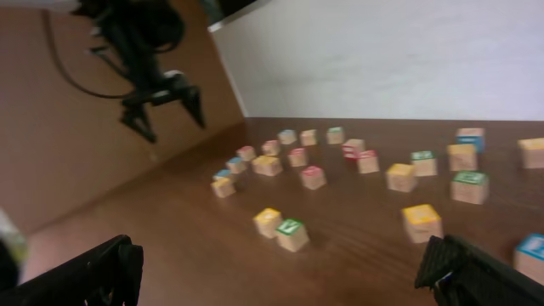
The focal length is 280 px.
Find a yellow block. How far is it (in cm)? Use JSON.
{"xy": [420, 213], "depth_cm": 33.2}
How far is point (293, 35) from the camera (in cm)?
80.8
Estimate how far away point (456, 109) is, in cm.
57.8
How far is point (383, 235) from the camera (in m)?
0.360
